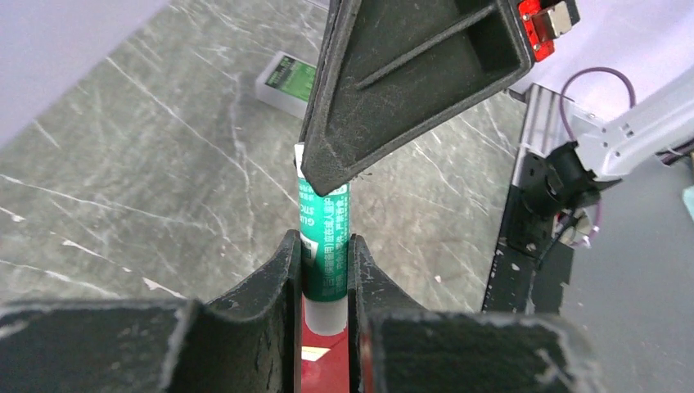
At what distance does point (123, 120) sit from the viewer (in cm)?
53.5

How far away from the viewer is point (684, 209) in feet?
2.184

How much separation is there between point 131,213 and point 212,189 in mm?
109

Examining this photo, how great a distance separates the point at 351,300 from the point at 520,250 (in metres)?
0.555

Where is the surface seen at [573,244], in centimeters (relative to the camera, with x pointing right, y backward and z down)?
(37.7, -58.2, 7.6)

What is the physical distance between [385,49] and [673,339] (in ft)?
2.319

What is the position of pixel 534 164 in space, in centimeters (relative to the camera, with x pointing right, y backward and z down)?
(34.1, -63.8, -6.3)

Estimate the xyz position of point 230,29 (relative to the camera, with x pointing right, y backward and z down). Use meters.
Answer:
(-0.216, -0.655, -0.316)

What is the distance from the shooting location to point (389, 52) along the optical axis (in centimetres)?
11.5

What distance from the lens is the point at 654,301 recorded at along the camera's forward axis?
1.854 feet

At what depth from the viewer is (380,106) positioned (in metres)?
0.118

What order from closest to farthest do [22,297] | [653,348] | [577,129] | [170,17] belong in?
1. [22,297]
2. [653,348]
3. [170,17]
4. [577,129]

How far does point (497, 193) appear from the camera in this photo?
0.604 metres

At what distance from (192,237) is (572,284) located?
0.574m

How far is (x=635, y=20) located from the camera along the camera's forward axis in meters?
0.578

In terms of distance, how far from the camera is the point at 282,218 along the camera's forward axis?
0.514 metres

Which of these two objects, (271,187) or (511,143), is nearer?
(271,187)

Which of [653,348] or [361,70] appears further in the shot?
[653,348]

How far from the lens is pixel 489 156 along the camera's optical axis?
636 mm

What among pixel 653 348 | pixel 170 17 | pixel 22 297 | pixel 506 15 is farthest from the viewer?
pixel 170 17

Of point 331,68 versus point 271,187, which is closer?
point 331,68

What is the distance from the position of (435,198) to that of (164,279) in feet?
1.355

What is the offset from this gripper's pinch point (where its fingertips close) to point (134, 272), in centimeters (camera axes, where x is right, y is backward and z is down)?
(-26.4, -29.8, 7.6)

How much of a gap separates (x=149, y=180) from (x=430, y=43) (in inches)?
19.57

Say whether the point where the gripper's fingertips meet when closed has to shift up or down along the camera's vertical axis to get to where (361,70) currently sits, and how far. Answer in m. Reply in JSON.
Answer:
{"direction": "up", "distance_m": 0.059}

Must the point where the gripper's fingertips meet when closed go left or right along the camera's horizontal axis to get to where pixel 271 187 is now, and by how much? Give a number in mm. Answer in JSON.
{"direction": "left", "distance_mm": 106}

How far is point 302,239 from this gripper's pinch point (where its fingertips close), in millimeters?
22
